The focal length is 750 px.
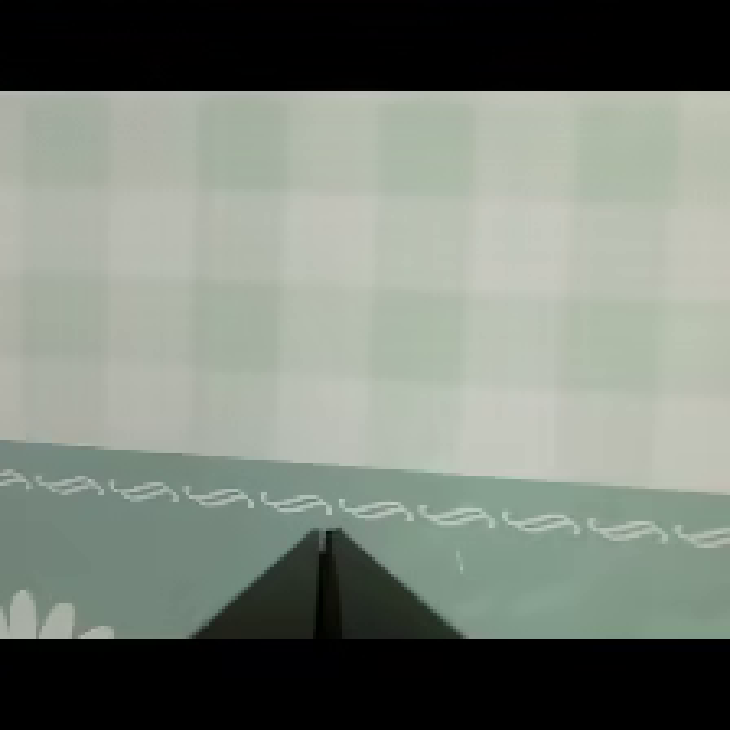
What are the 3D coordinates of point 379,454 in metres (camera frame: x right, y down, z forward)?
(0.028, 0.022, 0.335)

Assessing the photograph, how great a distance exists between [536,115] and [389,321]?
4.09 inches

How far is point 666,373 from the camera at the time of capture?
12.48 inches

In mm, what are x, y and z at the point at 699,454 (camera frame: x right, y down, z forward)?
(163, 21, 320)

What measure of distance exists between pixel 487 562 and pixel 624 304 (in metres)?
0.127

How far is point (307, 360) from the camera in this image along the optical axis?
13.15 inches

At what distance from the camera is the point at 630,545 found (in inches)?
12.88

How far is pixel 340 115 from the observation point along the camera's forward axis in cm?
32.2

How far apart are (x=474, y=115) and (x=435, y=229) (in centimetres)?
4.9

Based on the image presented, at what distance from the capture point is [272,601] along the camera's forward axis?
0.481 ft

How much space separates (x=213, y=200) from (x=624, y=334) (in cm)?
18.7

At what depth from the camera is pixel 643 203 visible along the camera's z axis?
0.312 m

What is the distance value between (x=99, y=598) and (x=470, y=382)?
0.668 feet

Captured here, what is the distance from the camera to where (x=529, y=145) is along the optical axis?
31.4 cm

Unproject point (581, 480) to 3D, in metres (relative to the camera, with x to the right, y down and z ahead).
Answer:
(0.115, 0.033, 0.326)

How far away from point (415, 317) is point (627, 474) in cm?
11.4

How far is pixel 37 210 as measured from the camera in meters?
0.342

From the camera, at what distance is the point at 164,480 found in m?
0.350
